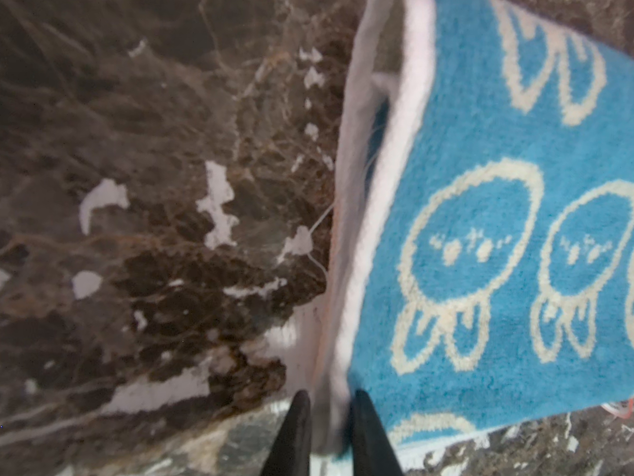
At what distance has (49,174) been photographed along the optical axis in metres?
0.069

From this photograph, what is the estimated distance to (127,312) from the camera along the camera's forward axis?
0.081 m

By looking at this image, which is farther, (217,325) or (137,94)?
(217,325)

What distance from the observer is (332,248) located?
93 millimetres

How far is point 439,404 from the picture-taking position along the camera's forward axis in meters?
0.104

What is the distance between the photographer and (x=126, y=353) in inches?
3.31

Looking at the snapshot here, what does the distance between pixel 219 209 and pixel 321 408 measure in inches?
2.30

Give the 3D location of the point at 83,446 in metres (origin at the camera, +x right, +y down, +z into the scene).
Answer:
(-0.061, 0.051, 0.087)

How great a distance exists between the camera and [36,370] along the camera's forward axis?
78mm

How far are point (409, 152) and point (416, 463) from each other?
0.430ft

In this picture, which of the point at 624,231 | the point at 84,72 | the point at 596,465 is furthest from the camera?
the point at 596,465

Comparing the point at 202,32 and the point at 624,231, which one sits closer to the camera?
the point at 202,32

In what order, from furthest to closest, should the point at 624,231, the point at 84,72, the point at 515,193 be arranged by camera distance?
the point at 624,231
the point at 515,193
the point at 84,72

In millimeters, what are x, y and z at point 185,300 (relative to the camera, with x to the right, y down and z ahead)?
(-34, 15, 85)

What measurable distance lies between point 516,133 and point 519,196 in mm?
20

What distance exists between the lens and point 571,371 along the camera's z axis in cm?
12.4

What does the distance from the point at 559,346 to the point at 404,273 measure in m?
0.083

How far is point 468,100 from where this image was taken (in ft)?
0.215

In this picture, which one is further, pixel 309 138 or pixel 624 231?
pixel 624 231

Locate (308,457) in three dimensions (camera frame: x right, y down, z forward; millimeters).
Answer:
(-2, 50, 79)

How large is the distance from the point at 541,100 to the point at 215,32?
0.077 meters

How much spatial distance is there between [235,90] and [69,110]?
0.034 meters

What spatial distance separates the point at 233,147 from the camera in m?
0.079
